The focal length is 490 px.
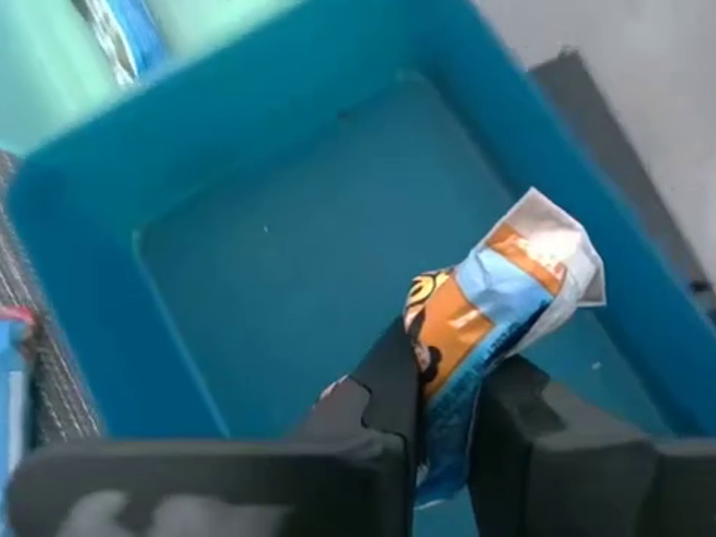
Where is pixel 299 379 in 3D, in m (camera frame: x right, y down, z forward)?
(-0.026, 0.050, 0.218)

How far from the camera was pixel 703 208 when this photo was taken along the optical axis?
22.2 cm

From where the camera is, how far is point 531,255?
77 mm

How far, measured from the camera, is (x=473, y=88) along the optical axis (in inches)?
8.28

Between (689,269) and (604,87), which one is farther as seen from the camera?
(604,87)

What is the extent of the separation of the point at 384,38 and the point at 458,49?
0.116 feet

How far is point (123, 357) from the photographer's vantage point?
0.616 feet

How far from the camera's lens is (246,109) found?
0.21m

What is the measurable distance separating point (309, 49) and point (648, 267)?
159 mm

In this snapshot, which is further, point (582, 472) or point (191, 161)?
point (191, 161)

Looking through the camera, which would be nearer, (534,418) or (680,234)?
(534,418)

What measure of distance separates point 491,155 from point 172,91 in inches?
5.55

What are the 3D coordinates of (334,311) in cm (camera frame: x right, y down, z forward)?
(-1.0, 1.9, 22.3)

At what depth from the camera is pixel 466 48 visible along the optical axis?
0.644 feet

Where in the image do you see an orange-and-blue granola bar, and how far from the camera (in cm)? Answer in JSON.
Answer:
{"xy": [504, 306], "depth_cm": 7.5}

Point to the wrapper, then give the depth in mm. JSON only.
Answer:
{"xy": [445, 373], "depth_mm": 79}

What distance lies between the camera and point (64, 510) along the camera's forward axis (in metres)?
0.04

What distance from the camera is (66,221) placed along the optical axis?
201mm
